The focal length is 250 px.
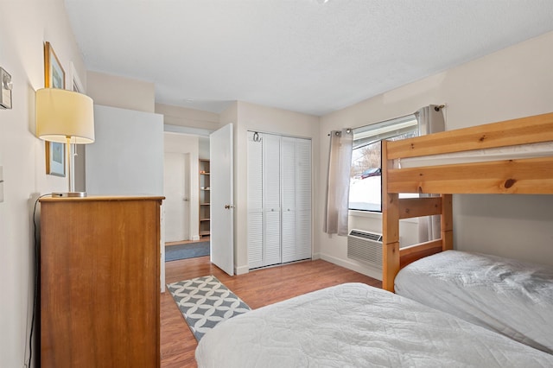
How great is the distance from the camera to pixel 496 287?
1451 mm

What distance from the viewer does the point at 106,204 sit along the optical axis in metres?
1.16

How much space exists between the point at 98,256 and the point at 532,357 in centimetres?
176

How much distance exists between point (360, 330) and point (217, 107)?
11.4ft

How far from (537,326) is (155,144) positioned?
3.26 meters

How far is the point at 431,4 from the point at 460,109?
3.96ft

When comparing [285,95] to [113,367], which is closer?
[113,367]

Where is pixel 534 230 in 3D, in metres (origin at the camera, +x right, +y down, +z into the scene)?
(2.07, 0.37, 2.00)

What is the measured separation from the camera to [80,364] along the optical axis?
1.08m

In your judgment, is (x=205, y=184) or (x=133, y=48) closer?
(x=133, y=48)

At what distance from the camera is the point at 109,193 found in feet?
8.19

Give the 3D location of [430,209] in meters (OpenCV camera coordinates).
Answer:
(1.36, 0.23, 2.21)

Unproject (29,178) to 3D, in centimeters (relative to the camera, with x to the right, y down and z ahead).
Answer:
(-108, -2, 109)

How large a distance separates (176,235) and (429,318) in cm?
539

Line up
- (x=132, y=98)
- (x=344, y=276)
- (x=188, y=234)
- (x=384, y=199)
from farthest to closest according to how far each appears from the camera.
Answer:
(x=188, y=234), (x=344, y=276), (x=132, y=98), (x=384, y=199)

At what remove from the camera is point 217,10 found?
5.57 ft

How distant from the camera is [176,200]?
5699 millimetres

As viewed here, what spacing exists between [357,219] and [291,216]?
99 cm

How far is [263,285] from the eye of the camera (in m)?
3.05

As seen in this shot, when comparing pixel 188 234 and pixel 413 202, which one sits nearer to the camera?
pixel 413 202

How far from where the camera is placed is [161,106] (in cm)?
358

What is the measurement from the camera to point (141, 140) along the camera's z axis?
8.86ft

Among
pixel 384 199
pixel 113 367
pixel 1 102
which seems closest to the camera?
pixel 1 102
